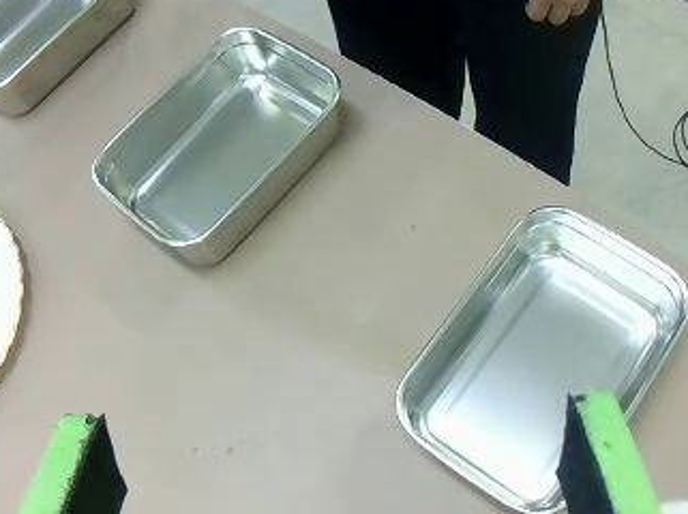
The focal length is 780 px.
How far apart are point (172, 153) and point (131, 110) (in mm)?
75

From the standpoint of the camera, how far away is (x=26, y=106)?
670 mm

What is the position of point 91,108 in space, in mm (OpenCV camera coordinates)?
(-229, -136, 671)

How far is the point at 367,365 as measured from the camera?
0.530 metres

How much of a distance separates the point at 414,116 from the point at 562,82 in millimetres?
457

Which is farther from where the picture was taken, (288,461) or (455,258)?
(455,258)

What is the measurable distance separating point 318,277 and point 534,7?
0.371 metres

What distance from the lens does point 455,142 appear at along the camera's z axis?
59.5cm

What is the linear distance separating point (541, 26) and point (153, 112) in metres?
0.503

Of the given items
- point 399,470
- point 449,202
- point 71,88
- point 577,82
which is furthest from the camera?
point 577,82

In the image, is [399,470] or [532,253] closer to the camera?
[399,470]

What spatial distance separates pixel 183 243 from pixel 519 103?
62.5 centimetres

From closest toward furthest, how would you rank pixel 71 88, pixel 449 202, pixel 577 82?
1. pixel 449 202
2. pixel 71 88
3. pixel 577 82

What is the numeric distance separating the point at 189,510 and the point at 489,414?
0.213m

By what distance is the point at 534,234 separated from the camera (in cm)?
51.5

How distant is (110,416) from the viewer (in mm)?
539

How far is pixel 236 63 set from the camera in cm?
62.2

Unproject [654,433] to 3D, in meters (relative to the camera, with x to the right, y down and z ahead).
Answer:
(0.208, 0.117, 0.481)

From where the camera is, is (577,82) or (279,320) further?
(577,82)

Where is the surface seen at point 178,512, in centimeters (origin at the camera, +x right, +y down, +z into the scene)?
(-11.2, 17.5, 50.2)

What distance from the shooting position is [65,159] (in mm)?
650

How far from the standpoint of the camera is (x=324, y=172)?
60.2 cm

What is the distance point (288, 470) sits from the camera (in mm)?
505
